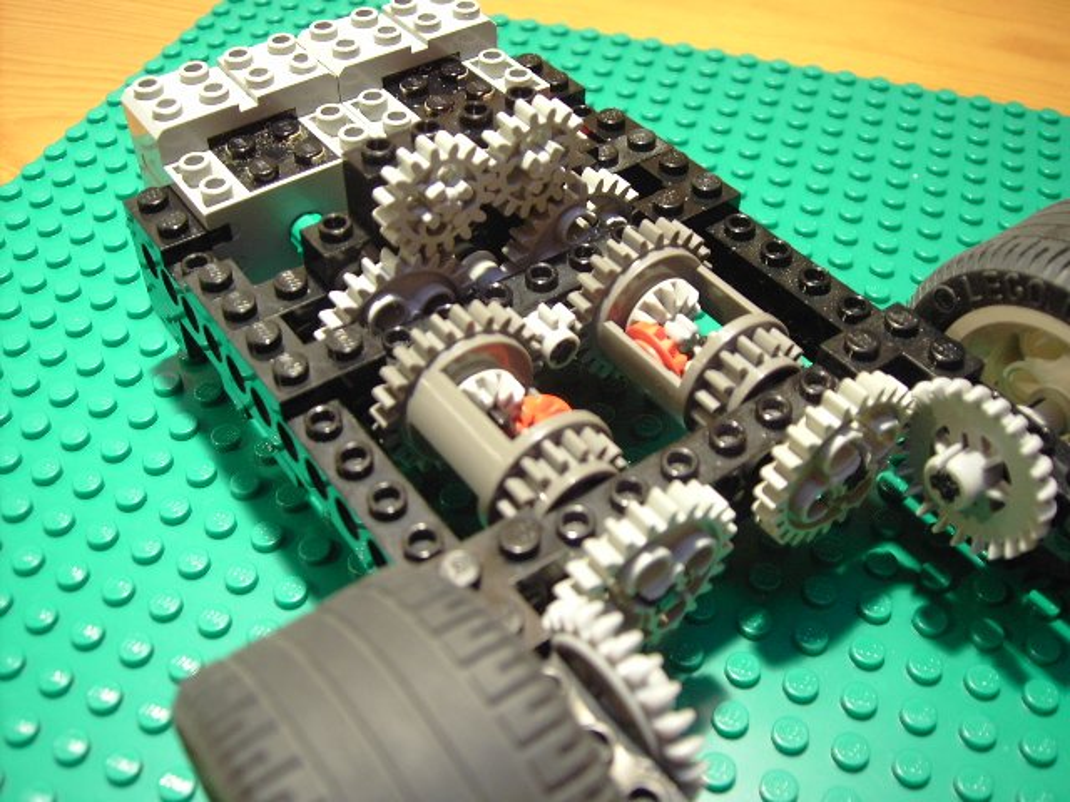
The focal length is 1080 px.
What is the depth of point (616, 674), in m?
0.11
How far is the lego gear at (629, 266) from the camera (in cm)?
16.5
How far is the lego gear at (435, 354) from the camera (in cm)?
14.9
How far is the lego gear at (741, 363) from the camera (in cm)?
14.9
